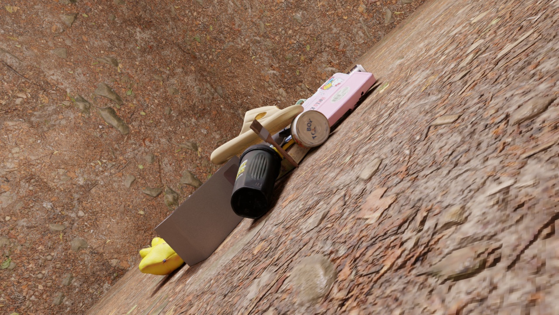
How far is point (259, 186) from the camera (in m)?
0.789
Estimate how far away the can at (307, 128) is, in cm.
92.7
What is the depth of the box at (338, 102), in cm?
104.1
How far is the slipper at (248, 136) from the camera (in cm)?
97.5
